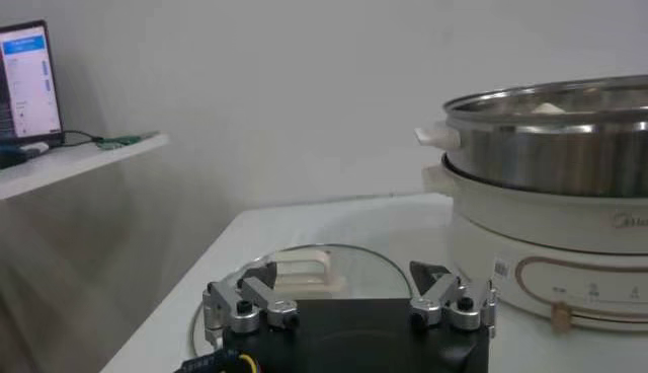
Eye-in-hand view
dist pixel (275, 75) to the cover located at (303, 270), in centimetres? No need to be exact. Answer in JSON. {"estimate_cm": 45}
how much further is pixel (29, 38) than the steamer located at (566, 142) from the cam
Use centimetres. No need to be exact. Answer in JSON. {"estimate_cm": 44}
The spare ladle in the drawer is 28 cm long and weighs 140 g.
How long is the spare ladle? The spare ladle is 28 cm long.
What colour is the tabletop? White
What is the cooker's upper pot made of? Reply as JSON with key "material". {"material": "metal"}
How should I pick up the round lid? Gently, by its handle
